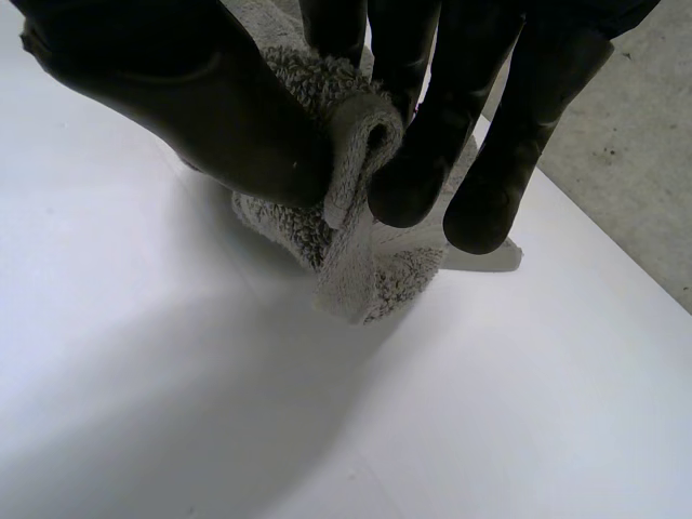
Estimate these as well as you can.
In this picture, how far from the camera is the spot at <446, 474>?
196 mm.
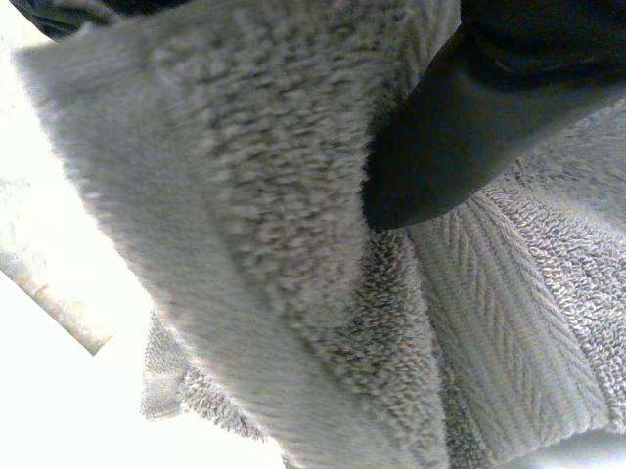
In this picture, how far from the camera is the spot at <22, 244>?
606 mm.
